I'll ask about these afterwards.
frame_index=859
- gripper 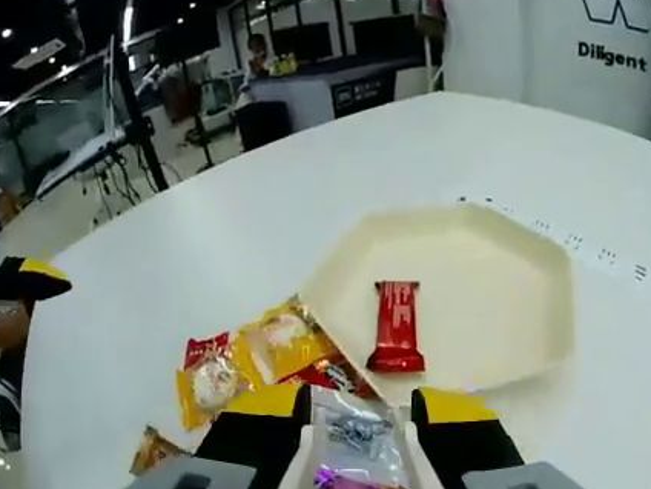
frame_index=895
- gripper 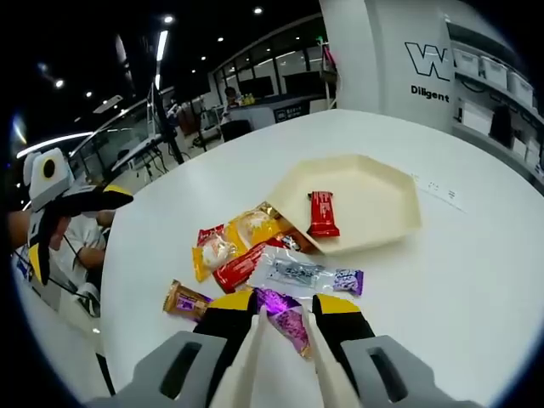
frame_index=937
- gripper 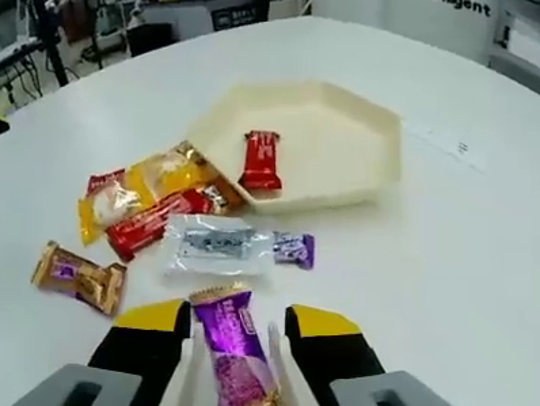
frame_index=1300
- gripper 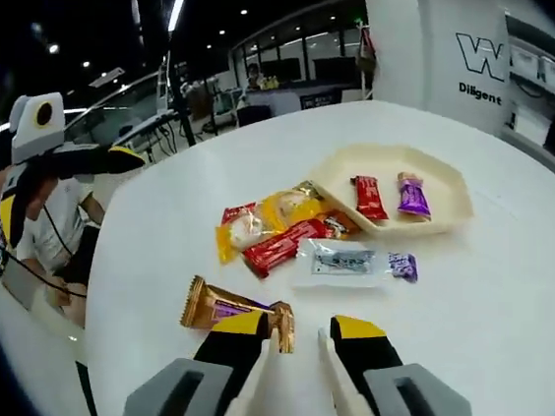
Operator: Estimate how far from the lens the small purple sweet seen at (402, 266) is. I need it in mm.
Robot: Close to 148 mm.
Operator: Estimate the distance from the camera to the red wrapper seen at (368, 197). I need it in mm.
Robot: Around 213 mm.
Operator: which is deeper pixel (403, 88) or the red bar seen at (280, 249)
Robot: Pixel (403, 88), by depth.
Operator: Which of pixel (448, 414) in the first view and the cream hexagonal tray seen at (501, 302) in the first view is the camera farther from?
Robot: That's the cream hexagonal tray seen at (501, 302) in the first view.
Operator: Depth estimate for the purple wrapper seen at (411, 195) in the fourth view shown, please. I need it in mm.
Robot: 199 mm or so.
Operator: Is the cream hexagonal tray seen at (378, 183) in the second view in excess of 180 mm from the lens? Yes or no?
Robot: yes
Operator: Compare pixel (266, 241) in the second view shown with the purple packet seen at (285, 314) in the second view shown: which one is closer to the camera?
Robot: Closer: the purple packet seen at (285, 314) in the second view shown
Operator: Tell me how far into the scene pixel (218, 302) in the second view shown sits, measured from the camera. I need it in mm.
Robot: I'd estimate 84 mm.
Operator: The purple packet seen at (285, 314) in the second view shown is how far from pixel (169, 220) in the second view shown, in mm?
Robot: Around 287 mm, point to point.
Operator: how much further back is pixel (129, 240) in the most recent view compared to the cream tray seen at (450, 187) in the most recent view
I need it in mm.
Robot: It's 52 mm farther away.
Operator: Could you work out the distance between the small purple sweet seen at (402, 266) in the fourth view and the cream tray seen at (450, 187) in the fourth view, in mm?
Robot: About 168 mm, straight-line.
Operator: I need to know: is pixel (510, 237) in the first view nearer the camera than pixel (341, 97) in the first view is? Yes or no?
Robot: yes
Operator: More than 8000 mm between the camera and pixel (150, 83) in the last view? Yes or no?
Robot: no
